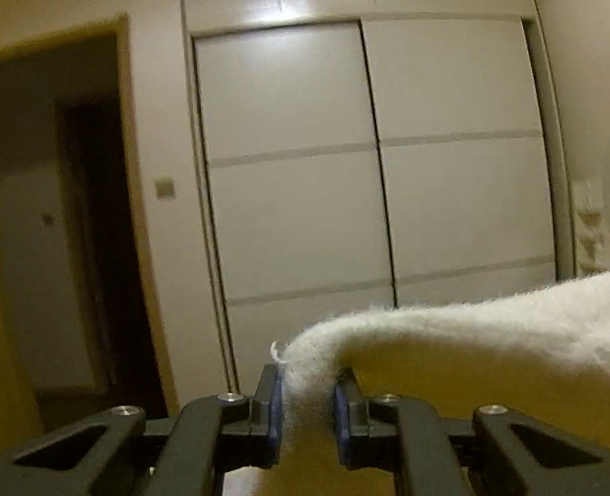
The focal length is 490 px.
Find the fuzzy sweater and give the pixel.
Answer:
(542, 324)

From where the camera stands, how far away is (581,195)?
1.887 metres

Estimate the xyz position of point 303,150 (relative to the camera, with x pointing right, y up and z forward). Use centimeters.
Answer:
(-0.9, 41.2, 203.9)

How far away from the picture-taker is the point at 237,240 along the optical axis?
2046mm

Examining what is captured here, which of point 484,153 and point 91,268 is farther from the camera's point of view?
point 91,268

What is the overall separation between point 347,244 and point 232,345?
0.654 m

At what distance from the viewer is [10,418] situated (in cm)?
166.9

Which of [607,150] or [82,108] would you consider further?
[82,108]

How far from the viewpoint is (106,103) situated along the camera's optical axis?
2.464 m

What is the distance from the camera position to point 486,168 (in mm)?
2032

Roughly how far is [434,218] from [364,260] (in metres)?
0.353

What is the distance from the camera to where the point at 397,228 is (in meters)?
2.039

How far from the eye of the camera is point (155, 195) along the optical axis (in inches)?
78.36

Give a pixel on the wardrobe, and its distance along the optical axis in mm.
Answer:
[368, 148], 2041 mm

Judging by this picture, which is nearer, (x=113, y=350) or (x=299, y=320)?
(x=299, y=320)

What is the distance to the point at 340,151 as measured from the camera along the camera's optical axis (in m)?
2.039

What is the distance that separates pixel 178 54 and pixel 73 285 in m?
1.351

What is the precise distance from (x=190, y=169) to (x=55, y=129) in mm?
1036

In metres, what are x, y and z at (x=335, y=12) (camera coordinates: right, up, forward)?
(0.132, 1.055, 1.996)
